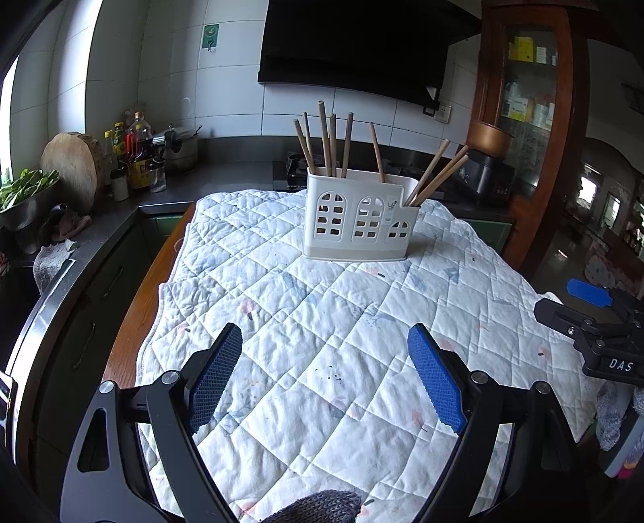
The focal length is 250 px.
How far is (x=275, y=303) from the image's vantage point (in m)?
0.329

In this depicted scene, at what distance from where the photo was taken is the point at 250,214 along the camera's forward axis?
54.6 cm

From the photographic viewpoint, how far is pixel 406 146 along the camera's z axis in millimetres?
1210

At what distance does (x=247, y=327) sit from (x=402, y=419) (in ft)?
0.686

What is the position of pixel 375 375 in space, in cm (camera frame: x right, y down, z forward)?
(5.6, 12.9, 25.1)

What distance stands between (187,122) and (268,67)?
0.457m

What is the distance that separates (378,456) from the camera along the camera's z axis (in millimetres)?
173

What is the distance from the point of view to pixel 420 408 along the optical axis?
217mm

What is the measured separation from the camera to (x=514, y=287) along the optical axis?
41.6cm

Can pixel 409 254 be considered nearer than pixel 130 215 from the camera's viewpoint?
Yes

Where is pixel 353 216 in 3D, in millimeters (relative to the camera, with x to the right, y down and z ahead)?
(45, -69, 385)

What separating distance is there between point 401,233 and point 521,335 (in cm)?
28.8

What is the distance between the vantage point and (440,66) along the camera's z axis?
87.5 centimetres

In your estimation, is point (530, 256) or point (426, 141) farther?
point (426, 141)

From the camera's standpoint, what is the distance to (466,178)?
0.991m

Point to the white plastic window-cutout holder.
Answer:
(356, 219)

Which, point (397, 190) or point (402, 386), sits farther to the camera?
point (397, 190)

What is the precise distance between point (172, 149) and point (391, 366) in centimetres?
98.3
